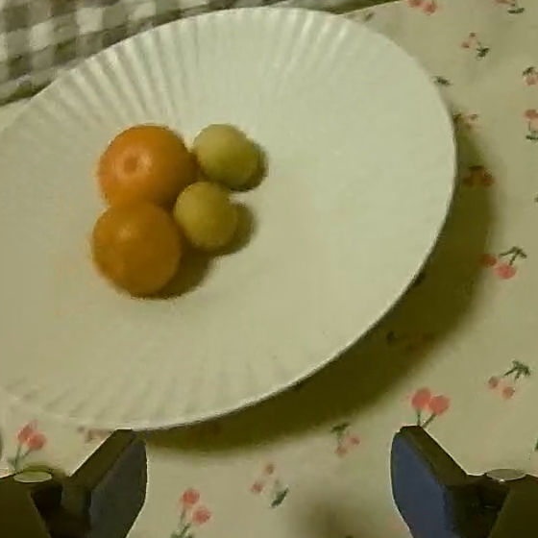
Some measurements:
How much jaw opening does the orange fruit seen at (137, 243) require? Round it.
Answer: My estimate is 0.04 m.
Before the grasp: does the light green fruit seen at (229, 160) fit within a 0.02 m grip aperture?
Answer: No
